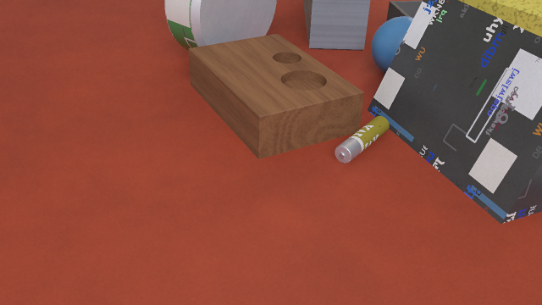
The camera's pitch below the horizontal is 33 degrees.
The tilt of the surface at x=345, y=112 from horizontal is 90 degrees.
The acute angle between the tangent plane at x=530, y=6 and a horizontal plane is 2 degrees.
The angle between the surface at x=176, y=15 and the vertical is 2 degrees.
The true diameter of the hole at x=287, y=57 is 1.9 centimetres.
